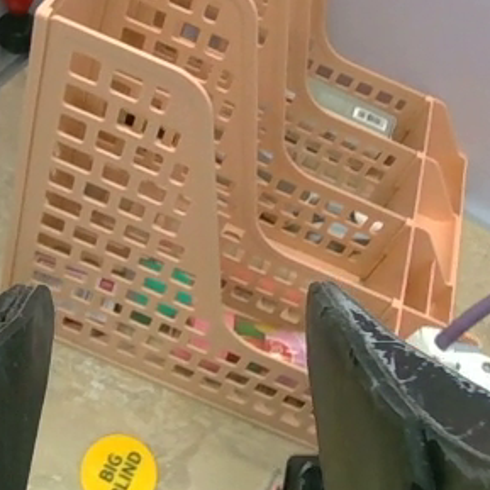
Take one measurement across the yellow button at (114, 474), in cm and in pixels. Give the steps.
Physical size ≈ 4.9 cm
Edges: (80, 474), (156, 474)
Size in the image = 156 − 80 = 76 px
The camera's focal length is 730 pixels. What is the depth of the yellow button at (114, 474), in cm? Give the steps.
Distance = focal length × physical size / size in the image = 730 × 4.9 / 76 = 47.1 cm
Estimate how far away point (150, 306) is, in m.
0.457
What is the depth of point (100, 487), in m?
0.457
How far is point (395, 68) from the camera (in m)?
0.683
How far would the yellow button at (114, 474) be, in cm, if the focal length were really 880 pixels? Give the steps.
Distance = focal length × physical size / size in the image = 880 × 4.9 / 76 = 56.7 cm
